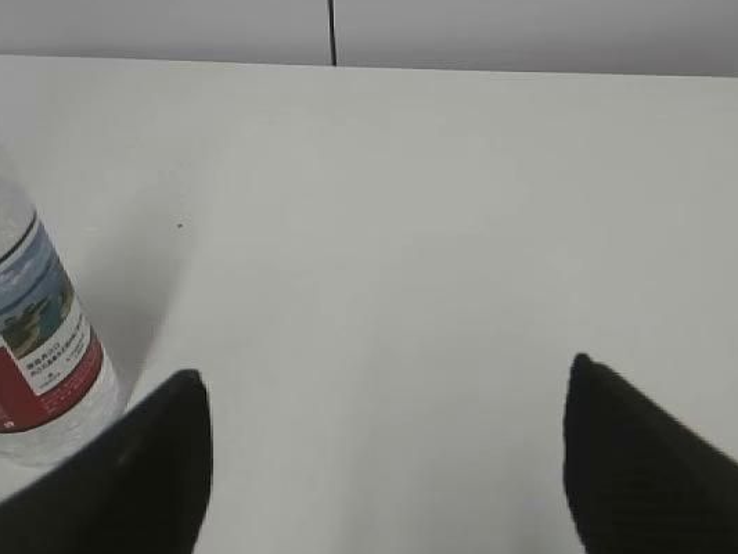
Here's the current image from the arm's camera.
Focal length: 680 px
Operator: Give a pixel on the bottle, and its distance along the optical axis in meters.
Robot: x=10, y=335, 0.27 m
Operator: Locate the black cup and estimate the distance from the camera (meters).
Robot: not in this picture
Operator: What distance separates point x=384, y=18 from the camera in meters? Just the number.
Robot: 0.60
